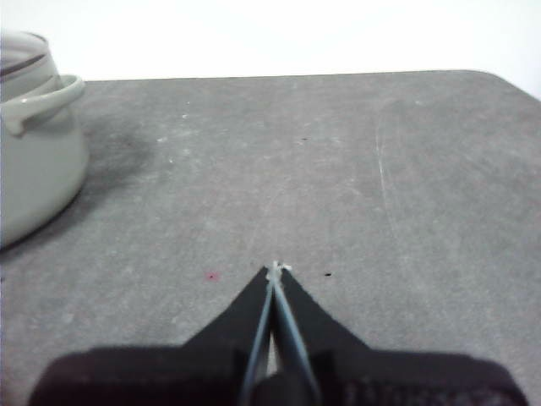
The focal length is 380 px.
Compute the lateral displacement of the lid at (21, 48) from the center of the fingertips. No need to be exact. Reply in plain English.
Lining my fingers up with the lid at (21, 48) takes a sideways move of 246mm left.
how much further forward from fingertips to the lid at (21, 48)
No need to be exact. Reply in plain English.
The approach depth from the fingertips to the lid at (21, 48) is about 291mm.
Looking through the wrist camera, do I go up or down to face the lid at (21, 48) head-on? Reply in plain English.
To be aimed dead at the lid at (21, 48), I should move in my camera view up.
